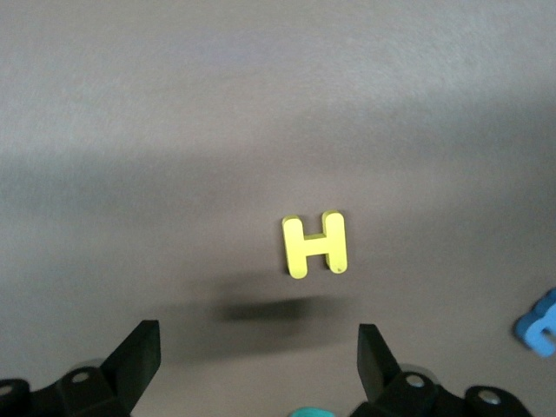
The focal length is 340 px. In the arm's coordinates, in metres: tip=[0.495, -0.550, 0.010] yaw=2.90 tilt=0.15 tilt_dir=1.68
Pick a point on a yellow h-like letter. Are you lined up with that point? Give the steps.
Yellow h-like letter: at (328, 243)
Where the gripper would land: (259, 319)
Offset right in the image ≈ 0.035 m
Offset up in the image ≈ 0.046 m
Image right, in the arm's axes = (cos(yaw), sin(yaw)) = (cos(2.90), sin(2.90)) = (-0.971, 0.239)
Image up, in the arm's axes = (-sin(yaw), cos(yaw)) = (-0.239, -0.971)
Move = offset right * image right + offset up * image up = 0.035 * (-0.971, 0.239) + 0.046 * (-0.239, -0.971) = (-0.045, -0.036) m
Target = tip + move = (0.495, -0.550) + (-0.045, -0.036) = (0.450, -0.586) m
Length of the move = sqrt((-0.045)^2 + (-0.036)^2) = 0.058 m
Lined up (within 0.02 m)? 0.058 >= 0.02, so no
